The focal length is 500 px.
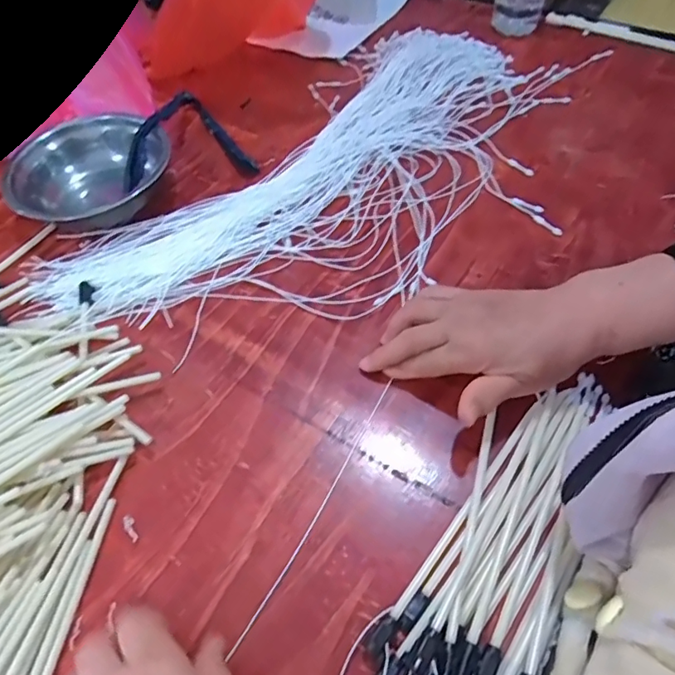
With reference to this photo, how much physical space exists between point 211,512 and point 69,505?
4.04 inches

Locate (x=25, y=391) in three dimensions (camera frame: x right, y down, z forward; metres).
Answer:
(-0.234, 0.041, 0.376)

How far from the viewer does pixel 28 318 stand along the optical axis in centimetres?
45.0

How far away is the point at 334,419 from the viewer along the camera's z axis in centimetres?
38.8

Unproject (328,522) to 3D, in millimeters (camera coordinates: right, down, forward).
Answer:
(-6, 128, 350)

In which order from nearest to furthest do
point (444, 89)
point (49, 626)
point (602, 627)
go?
point (602, 627) < point (49, 626) < point (444, 89)

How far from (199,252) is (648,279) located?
0.374m

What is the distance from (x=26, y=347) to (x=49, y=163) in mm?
216

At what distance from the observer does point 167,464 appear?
1.235 feet

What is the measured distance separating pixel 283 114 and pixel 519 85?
29.5cm

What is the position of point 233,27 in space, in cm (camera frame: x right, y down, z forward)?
(-13.6, -40.5, 65.7)

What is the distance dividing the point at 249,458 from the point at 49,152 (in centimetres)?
39.3

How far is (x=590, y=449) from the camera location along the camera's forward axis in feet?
0.893

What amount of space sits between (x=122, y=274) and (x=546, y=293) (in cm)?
37.0

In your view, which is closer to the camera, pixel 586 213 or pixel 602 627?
pixel 602 627

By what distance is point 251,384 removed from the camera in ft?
1.350

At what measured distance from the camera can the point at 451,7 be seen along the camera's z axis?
0.792 meters

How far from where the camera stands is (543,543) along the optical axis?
12.77 inches

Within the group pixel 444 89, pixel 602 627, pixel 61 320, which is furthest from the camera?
pixel 444 89

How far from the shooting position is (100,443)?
37.1 centimetres

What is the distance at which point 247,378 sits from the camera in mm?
415

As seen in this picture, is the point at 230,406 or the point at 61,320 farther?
the point at 61,320
